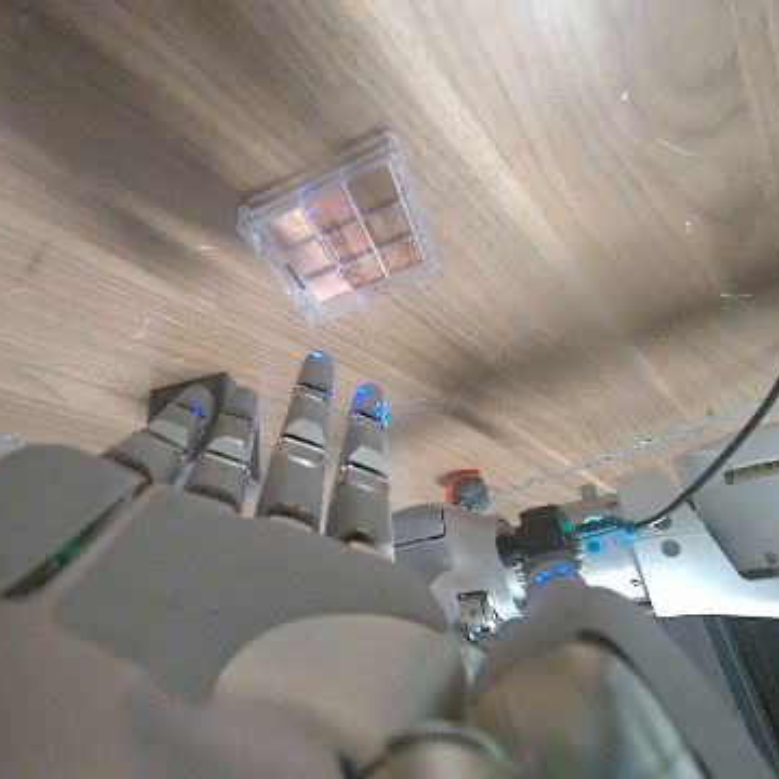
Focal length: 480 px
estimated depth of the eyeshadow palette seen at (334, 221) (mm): 208
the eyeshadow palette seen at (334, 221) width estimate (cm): 6.8
